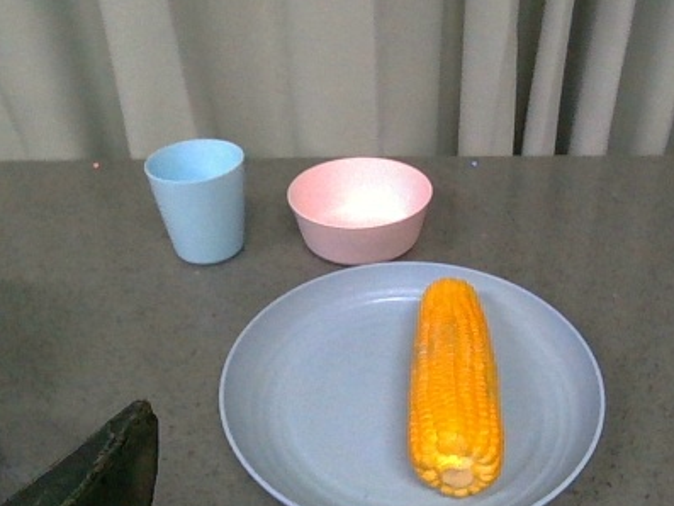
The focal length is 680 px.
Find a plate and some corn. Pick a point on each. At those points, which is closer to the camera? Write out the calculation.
Plate: at (316, 371), depth ≈ 43.4 cm
Corn: at (455, 425), depth ≈ 34.0 cm
Compare the depths: 34.0 < 43.4
Answer: corn
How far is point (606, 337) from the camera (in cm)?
46.9
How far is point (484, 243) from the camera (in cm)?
57.1
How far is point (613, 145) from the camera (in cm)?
73.3
